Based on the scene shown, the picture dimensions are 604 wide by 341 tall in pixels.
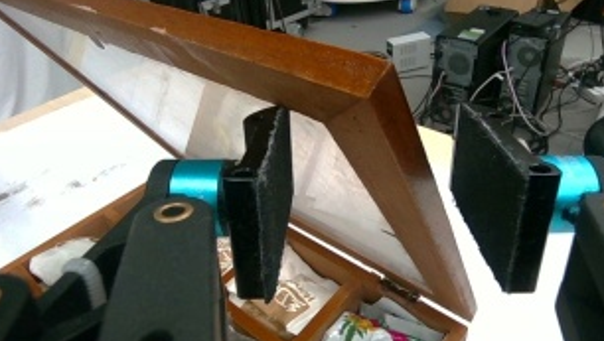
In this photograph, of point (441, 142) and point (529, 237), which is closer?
point (529, 237)

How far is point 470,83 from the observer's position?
149.0 cm

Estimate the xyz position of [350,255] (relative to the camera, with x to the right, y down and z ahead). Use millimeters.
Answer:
(29, 51, 256)

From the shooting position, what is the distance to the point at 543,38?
1426 millimetres

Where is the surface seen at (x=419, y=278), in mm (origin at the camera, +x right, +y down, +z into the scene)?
(56, 51, 199)

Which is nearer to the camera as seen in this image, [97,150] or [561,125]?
[97,150]

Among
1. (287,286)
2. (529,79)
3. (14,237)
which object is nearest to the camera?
(287,286)

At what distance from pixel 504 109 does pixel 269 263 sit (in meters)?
1.69

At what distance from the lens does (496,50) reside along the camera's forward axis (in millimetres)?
1505

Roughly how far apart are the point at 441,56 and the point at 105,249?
5.260 feet

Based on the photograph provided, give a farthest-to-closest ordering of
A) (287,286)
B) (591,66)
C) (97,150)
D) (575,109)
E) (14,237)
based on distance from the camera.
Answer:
(591,66), (575,109), (97,150), (14,237), (287,286)

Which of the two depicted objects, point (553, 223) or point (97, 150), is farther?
point (97, 150)

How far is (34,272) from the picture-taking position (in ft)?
0.95

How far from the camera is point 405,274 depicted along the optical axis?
0.21m

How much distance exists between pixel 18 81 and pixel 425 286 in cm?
184.4

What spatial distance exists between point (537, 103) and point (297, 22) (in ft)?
4.86

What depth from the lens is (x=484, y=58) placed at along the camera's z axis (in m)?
1.47

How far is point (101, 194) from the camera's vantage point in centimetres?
43.3

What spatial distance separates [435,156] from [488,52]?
1.24m

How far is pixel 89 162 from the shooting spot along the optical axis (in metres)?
0.48

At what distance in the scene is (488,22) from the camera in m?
1.53

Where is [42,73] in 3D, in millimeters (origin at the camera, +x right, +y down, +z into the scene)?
(-975, -366, 1695)

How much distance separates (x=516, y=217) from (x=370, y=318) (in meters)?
0.17
